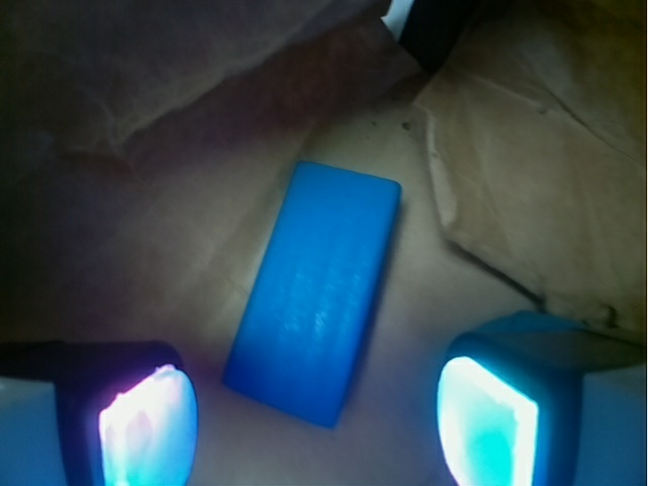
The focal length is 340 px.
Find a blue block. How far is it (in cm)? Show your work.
Position in the image: (298, 339)
Endpoints: (277, 408), (350, 171)
Apparent size = sqrt((350 - 277)^2 + (408 - 171)^2) = 248 px
True size ≈ 6.1 cm
Depth = focal length * true size / apparent size = 340 * 6.1 / 248 = 8.4 cm
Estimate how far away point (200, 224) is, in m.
0.095
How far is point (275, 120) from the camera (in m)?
0.097
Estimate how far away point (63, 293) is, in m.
0.079
